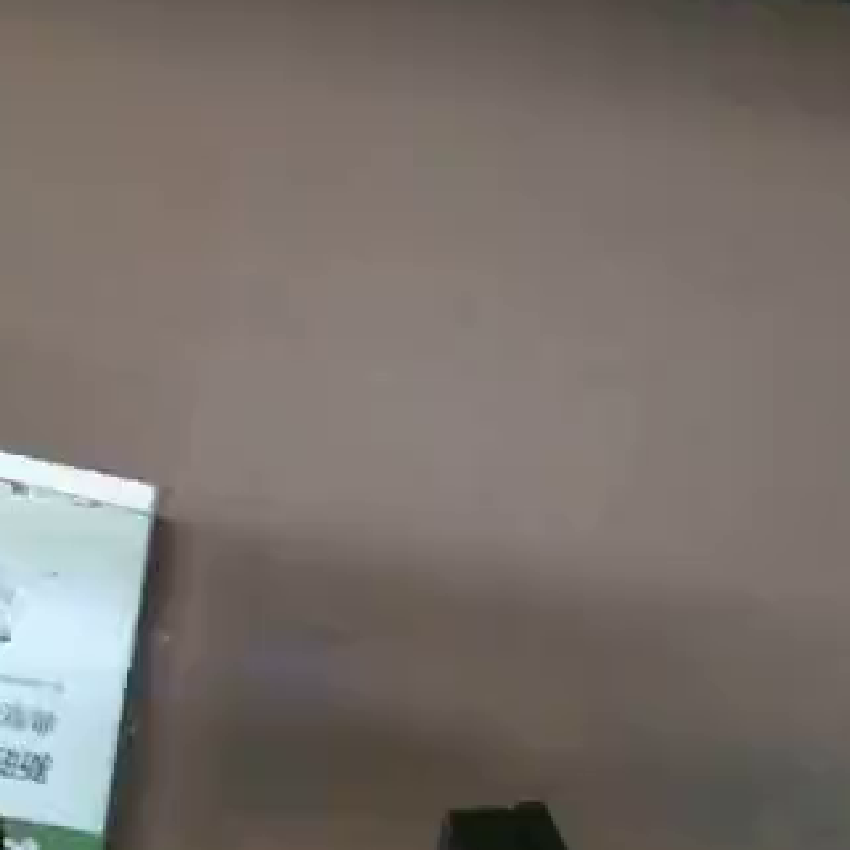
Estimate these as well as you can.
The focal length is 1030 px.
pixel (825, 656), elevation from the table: 0.000 metres.
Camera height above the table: 0.424 metres.
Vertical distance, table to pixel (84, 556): 0.029 metres.
